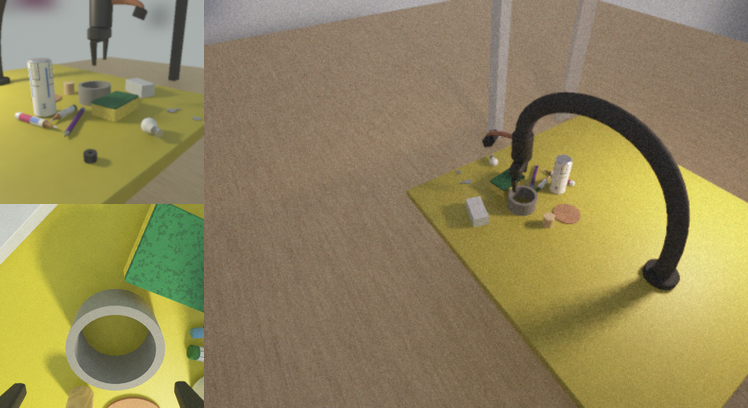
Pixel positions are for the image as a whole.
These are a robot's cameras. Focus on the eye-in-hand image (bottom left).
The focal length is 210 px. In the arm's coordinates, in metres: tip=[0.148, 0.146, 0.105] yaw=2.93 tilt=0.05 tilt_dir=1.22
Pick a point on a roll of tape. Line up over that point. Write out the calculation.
Roll of tape: at (112, 366)
Where the gripper would land: (106, 316)
Gap right in the picture ≈ 0.006 m
Gap up in the picture ≈ -0.052 m
Picture right, in the arm's axes = (cos(yaw), sin(yaw)) = (cos(2.93), sin(2.93)) = (-0.978, 0.210)
Picture up, in the arm's axes = (-sin(yaw), cos(yaw)) = (-0.210, -0.978)
Move = gap right × picture right + gap up × picture up = 0.006 × (-0.978, 0.210) + (-0.052) × (-0.210, -0.978) = (0.005, 0.052) m
Goal = tip + move = (0.148, 0.146) + (0.005, 0.052) = (0.153, 0.198) m
Distance to move = √(0.005² + 0.052²) = 0.052 m
Lined up before moving (within 0.02 m)? 0.052 ≥ 0.02, so no
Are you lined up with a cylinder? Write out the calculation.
Cylinder: at (80, 397)
Where the gripper would land: (106, 316)
Gap right in the picture ≈ -0.032 m
Gap up in the picture ≈ -0.098 m
Picture right, in the arm's axes = (cos(yaw), sin(yaw)) = (cos(2.93), sin(2.93)) = (-0.978, 0.210)
Picture up, in the arm's axes = (-sin(yaw), cos(yaw)) = (-0.210, -0.978)
Move = gap right × picture right + gap up × picture up = -0.032 × (-0.978, 0.210) + (-0.098) × (-0.210, -0.978) = (0.052, 0.089) m
Goal = tip + move = (0.148, 0.146) + (0.052, 0.089) = (0.200, 0.235) m
Distance to move = √(0.052² + 0.089²) = 0.103 m
Lined up (within 0.02 m)? 0.103 ≥ 0.02, so no
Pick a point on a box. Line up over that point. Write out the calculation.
Box: at (6, 229)
Where the gripper would land: (106, 316)
Gap right in the picture ≈ -0.075 m
Gap up in the picture ≈ 0.093 m
Picture right, in the arm's axes = (cos(yaw), sin(yaw)) = (cos(2.93), sin(2.93)) = (-0.978, 0.210)
Picture up, in the arm's axes = (-sin(yaw), cos(yaw)) = (-0.210, -0.978)
Move = gap right × picture right + gap up × picture up = -0.075 × (-0.978, 0.210) + 0.093 × (-0.210, -0.978) = (0.054, -0.107) m
Goal = tip + move = (0.148, 0.146) + (0.054, -0.107) = (0.202, 0.039) m
Distance to move = √(0.054² + (-0.107)²) = 0.120 m
Lined up before moving (within 0.02 m)? 0.120 ≥ 0.02, so no
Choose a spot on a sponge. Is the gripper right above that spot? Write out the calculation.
Sponge: at (190, 262)
Where the gripper would land: (106, 316)
Gap right in the picture ≈ 0.074 m
Gap up in the picture ≈ 0.067 m
Picture right, in the arm's axes = (cos(yaw), sin(yaw)) = (cos(2.93), sin(2.93)) = (-0.978, 0.210)
Picture up, in the arm's axes = (-sin(yaw), cos(yaw)) = (-0.210, -0.978)
Move = gap right × picture right + gap up × picture up = 0.074 × (-0.978, 0.210) + 0.067 × (-0.210, -0.978) = (-0.086, -0.050) m
Goal = tip + move = (0.148, 0.146) + (-0.086, -0.050) = (0.062, 0.096) m
Distance to move = √((-0.086)² + (-0.050)²) = 0.099 m
Lined up (within 0.02 m)? 0.099 ≥ 0.02, so no
